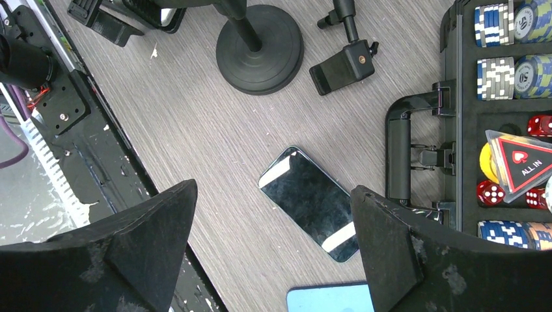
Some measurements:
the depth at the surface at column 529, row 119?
I'd say 27.0 centimeters.

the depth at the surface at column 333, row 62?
I'd say 30.7 centimeters.

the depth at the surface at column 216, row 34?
I'd say 37.4 centimeters.

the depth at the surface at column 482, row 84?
I'd say 25.7 centimeters.

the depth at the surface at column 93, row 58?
I'd say 41.0 centimeters.

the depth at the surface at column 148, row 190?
I'd say 39.4 centimeters.

